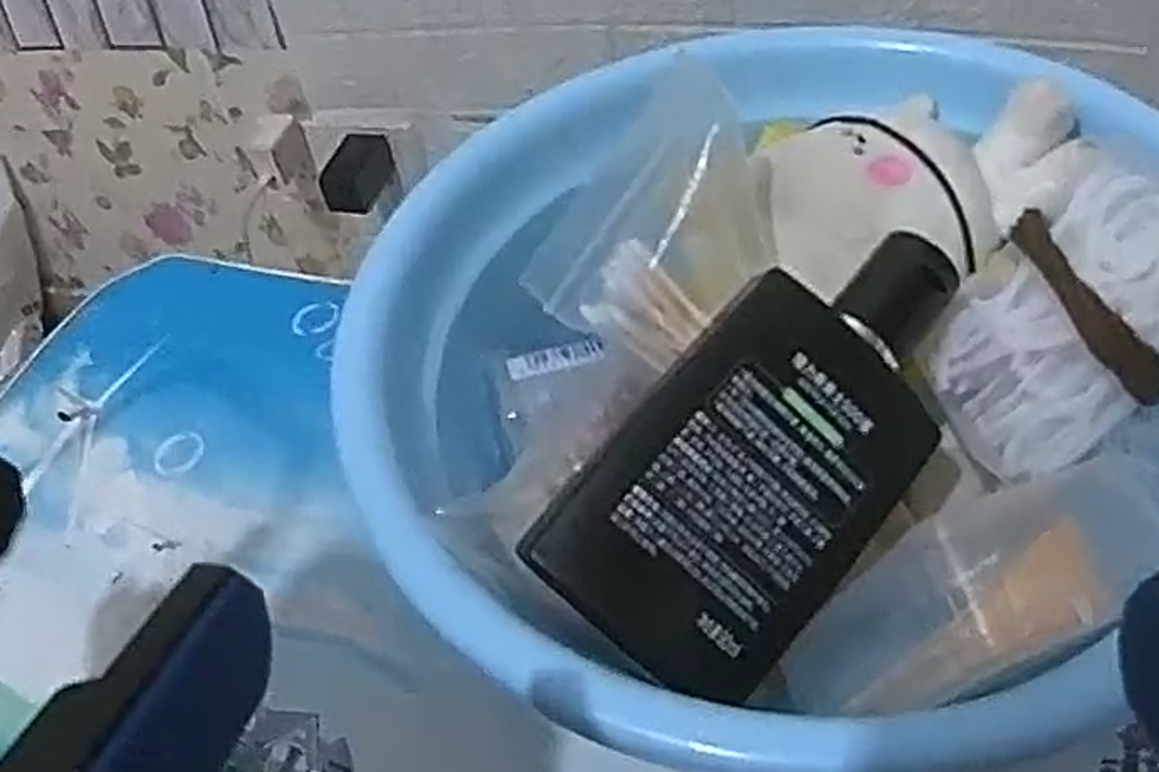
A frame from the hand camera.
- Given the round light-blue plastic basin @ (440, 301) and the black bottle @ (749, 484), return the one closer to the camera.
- the black bottle
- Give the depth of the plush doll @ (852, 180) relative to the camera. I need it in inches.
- 10.9 inches
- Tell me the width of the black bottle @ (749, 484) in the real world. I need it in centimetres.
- 5.9 centimetres
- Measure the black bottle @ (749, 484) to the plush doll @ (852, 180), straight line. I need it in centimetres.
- 9.7 centimetres
